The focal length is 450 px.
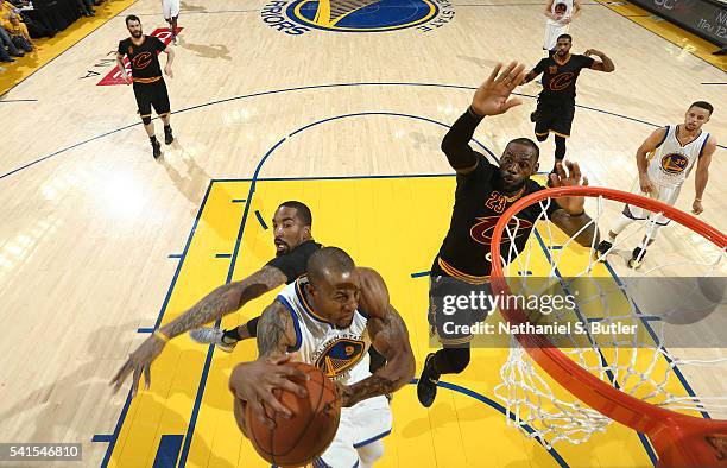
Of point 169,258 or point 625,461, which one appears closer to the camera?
point 625,461

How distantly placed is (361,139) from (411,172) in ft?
4.07

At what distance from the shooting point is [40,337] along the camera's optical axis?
4.15 m

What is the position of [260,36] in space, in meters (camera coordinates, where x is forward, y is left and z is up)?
(11.32, 2.57, 4.95)

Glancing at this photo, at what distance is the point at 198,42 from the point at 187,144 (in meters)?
5.21

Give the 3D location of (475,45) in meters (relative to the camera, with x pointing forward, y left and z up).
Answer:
(10.55, -2.62, 4.39)

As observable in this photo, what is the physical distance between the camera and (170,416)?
3.51m

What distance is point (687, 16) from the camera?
11203mm

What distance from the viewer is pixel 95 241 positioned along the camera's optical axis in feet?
17.1

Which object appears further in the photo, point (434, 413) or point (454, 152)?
point (434, 413)

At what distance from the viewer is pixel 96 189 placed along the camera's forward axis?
19.7ft

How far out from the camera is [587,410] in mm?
2346

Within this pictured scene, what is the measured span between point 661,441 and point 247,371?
160cm

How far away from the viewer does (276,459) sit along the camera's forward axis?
1871 millimetres

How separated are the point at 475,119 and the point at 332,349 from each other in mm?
1462

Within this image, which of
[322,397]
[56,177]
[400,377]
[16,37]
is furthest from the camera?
[16,37]

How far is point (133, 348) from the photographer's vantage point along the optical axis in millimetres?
4016

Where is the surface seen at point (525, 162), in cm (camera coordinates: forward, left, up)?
(285, -102, 45)

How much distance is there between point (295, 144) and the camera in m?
6.89

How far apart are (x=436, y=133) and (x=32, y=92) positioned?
303 inches

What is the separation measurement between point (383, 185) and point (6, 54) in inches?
371

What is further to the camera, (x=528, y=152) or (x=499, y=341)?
(x=499, y=341)

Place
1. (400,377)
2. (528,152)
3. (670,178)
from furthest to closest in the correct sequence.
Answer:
(670,178), (528,152), (400,377)
